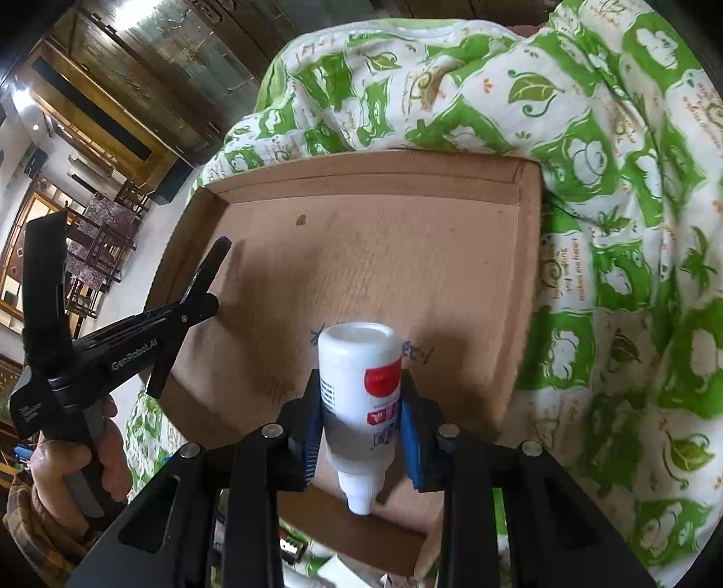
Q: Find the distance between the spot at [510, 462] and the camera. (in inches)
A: 2.5
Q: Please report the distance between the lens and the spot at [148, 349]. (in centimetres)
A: 11.0
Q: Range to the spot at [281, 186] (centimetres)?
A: 21.6
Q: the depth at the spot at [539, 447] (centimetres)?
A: 6.3
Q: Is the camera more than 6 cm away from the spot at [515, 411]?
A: Yep.
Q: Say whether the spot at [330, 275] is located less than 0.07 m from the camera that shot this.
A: Nope.
